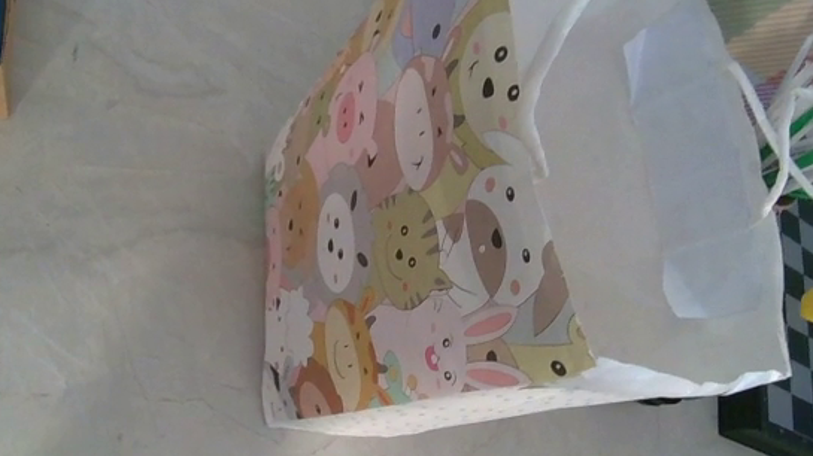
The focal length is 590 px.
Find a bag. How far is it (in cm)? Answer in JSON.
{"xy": [521, 222], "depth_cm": 18.8}
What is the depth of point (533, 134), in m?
0.181
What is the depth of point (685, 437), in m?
0.587
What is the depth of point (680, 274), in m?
0.271
